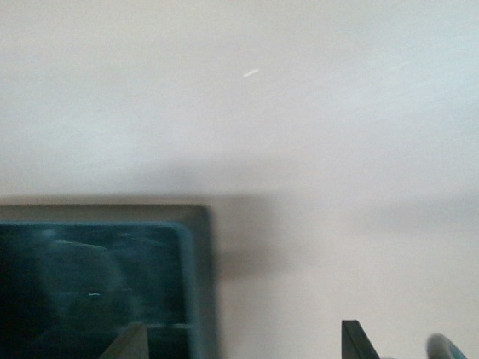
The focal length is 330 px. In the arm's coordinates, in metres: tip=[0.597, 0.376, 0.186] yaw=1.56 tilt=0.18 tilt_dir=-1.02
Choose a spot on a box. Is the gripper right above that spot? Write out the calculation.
Box: pixel (81, 272)
Spot straight below the gripper: (281, 224)
Error right in the image ≈ -0.227 m
Error up in the image ≈ -0.057 m
Image right, in the arm's axes = (cos(yaw), sin(yaw)) = (cos(1.56), sin(1.56)) = (0.011, 1.000)
Image up, in the arm's axes = (-sin(yaw), cos(yaw)) = (-1.000, 0.011)
Move = error right * image right + error up * image up = -0.227 * (0.011, 1.000) + (-0.057) * (-1.000, 0.011) = (0.055, -0.228) m
Goal = tip + move = (0.597, 0.376) + (0.055, -0.228) = (0.652, 0.148) m
Distance to move = sqrt(0.055^2 + (-0.228)^2) = 0.235 m
Lined up (within 0.02 m)? 0.235 >= 0.02, so no
